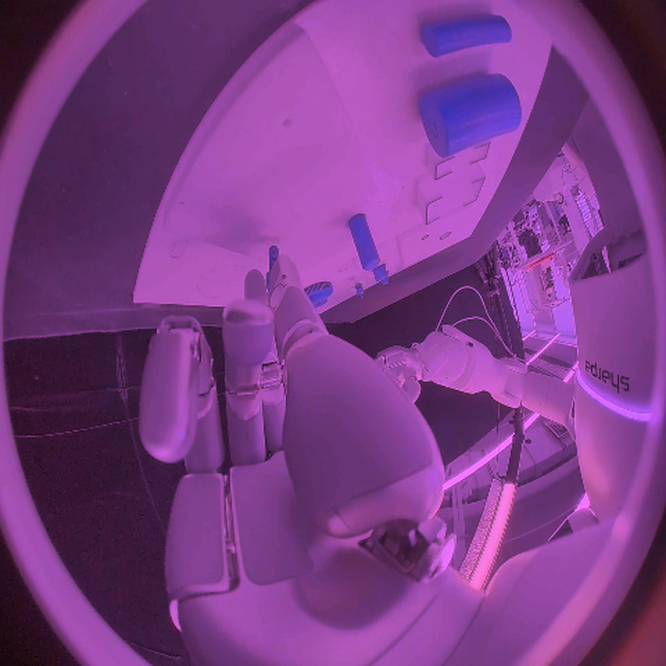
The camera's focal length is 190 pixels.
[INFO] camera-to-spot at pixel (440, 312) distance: 705 mm
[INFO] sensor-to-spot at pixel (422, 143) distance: 101 mm
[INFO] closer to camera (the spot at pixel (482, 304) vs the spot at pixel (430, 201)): the spot at pixel (430, 201)
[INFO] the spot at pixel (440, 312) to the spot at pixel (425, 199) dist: 688 mm
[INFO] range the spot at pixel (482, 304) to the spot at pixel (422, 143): 807 mm
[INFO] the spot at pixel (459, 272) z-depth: 670 mm
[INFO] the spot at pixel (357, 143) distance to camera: 95 mm
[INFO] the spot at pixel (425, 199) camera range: 142 mm
